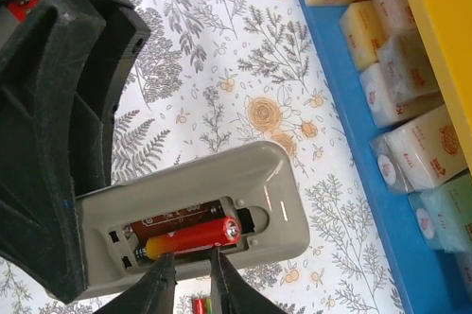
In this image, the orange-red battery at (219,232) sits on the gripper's right.
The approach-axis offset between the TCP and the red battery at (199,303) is 8 centimeters.
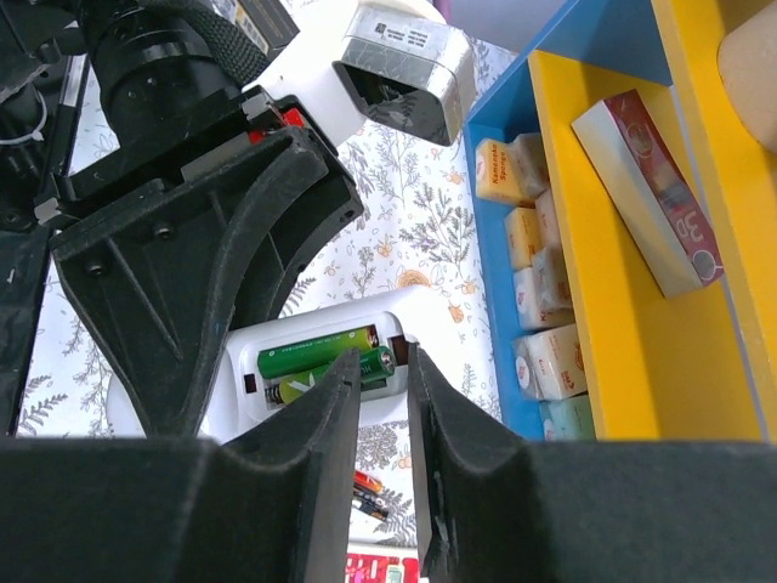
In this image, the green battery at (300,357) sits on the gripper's left.
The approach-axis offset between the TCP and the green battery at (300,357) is 1 centimeter.
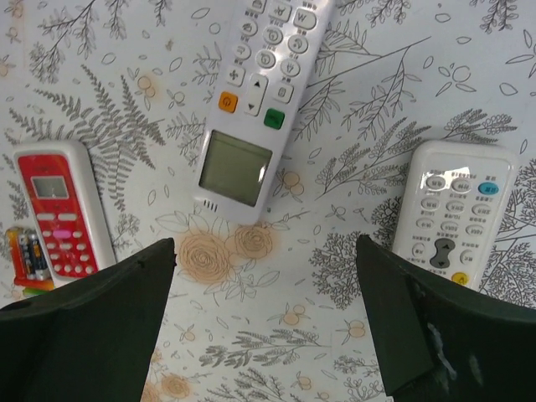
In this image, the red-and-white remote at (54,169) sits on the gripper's left.
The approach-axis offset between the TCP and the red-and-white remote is 8 centimeters.
